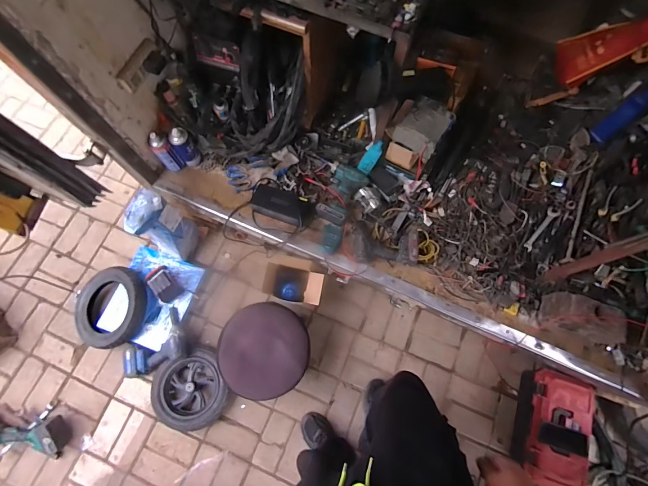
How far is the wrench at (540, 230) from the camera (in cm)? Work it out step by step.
Edge pixels: (556, 208), (525, 247)
Real size parallel to the image plane: about 16.8 cm
Size in pixels = sqrt((556 - 525)^2 + (247 - 208)^2) = 50 px
Focal length: about 330 px
Depth = focal length * real size / size in pixels = 330 * 16.8 / 50 = 110.9 cm
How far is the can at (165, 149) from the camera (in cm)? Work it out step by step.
Edge pixels: (150, 132), (176, 171)
Real size parallel to the image plane: about 16.3 cm
Size in pixels = sqrt((176 - 150)^2 + (171 - 132)^2) = 47 px
Depth = focal length * real size / size in pixels = 330 * 16.3 / 47 = 114.4 cm
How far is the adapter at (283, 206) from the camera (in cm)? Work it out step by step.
Edge pixels: (252, 194), (313, 216)
Real size parallel to the image plane: about 22.2 cm
Size in pixels = sqrt((313 - 252)^2 + (216 - 194)^2) = 65 px
Depth = focal length * real size / size in pixels = 330 * 22.2 / 65 = 112.7 cm
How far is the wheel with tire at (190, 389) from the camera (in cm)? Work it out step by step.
Edge pixels: (152, 409), (223, 378)
Real size parallel to the image plane: about 29.0 cm
Size in pixels = sqrt((223 - 152)^2 + (409 - 378)^2) = 77 px
Depth = focal length * real size / size in pixels = 330 * 29.0 / 77 = 124.3 cm
